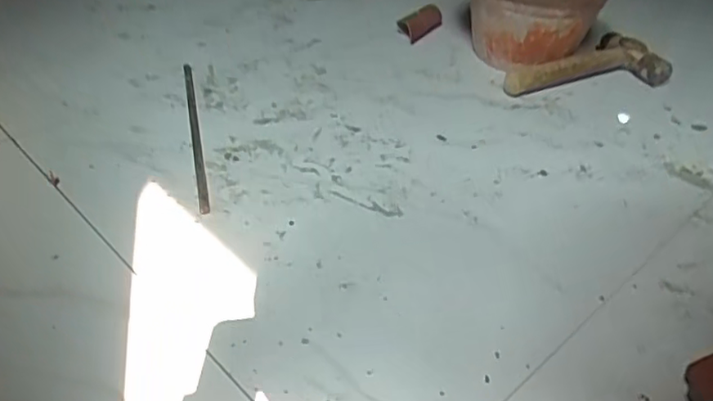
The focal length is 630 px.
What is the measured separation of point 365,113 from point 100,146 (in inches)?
13.48

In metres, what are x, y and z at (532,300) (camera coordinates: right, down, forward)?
(0.170, 0.097, 0.609)

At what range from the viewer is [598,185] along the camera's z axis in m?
0.790

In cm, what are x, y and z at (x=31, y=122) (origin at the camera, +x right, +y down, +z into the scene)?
(-40.5, -9.7, 78.7)

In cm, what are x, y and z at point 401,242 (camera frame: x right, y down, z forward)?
(4.7, 4.4, 66.3)

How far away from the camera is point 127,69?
944 mm

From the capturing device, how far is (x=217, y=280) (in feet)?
1.940

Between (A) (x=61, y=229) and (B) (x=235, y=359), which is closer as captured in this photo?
(B) (x=235, y=359)

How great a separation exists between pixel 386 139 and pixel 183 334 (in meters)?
0.390

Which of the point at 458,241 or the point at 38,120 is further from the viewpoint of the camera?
the point at 38,120

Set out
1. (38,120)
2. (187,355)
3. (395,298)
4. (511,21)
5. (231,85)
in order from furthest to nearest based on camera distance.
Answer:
(511,21) → (231,85) → (38,120) → (395,298) → (187,355)

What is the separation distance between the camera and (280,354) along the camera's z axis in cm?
53.4

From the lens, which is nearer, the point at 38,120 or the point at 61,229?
the point at 61,229

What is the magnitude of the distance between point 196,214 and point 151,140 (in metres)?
0.152

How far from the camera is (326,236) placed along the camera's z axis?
65.5cm

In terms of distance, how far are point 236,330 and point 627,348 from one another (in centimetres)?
35.4

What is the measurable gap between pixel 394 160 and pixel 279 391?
1.196 feet

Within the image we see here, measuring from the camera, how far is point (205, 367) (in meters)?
0.518

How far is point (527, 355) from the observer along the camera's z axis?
0.551 m

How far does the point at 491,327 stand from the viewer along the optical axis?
0.573m

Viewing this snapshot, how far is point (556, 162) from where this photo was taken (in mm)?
815

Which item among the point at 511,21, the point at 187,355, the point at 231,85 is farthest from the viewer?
the point at 511,21

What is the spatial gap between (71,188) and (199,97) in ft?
0.797
